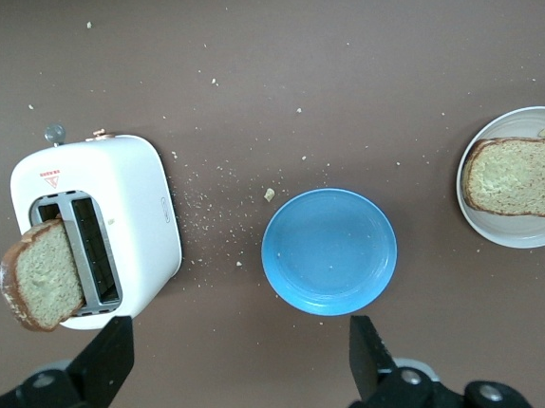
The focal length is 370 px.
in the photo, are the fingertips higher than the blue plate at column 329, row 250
no
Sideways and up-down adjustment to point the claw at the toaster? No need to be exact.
0.17 meters to the left; 0.04 meters up
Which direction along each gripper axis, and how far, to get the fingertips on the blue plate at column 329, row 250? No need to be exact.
0.11 meters to the right; 0.07 meters down; 0.39 meters forward
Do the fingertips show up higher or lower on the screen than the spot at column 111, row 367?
higher
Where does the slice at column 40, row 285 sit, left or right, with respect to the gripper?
left
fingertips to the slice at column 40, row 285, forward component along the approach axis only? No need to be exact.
0.21 meters
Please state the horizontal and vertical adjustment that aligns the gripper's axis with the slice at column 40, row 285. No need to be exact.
0.23 meters to the left; 0.06 meters down
